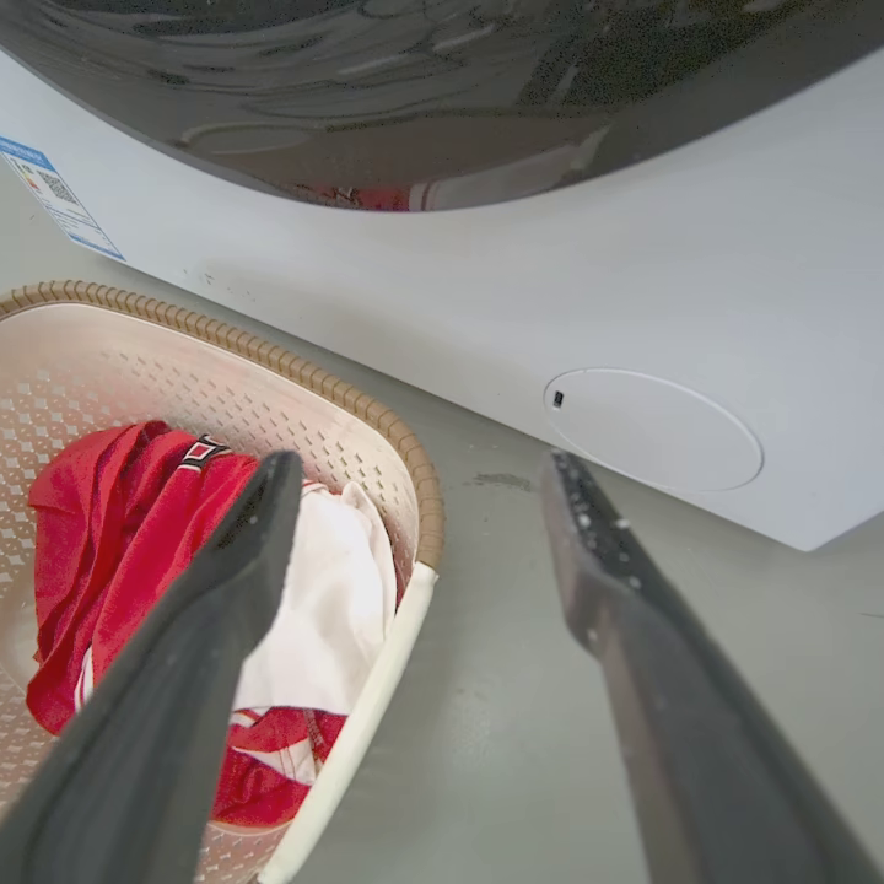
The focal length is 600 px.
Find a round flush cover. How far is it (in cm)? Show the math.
Position in the image: (639, 421)
Edge pixels: (546, 393), (760, 468)
Size in the image = √((760 − 546)² + (468 − 393)²) = 227 px
Physical size ≈ 11.9 cm
Distance from the camera = focal length × physical size / size in the image = 600 × 11.9 / 227 = 31.5 cm
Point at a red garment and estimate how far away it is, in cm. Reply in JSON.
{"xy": [136, 489], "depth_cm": 36.8}
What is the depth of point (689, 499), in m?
0.38
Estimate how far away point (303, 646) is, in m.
0.29
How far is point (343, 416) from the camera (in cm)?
29.6
